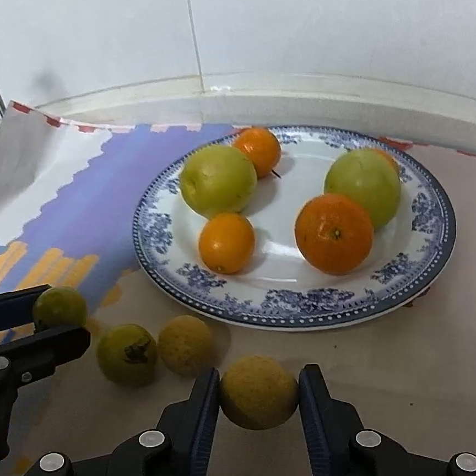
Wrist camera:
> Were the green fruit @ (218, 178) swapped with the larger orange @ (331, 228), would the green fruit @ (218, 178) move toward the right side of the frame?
Yes.
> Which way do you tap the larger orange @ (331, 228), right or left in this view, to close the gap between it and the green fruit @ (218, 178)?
Left.
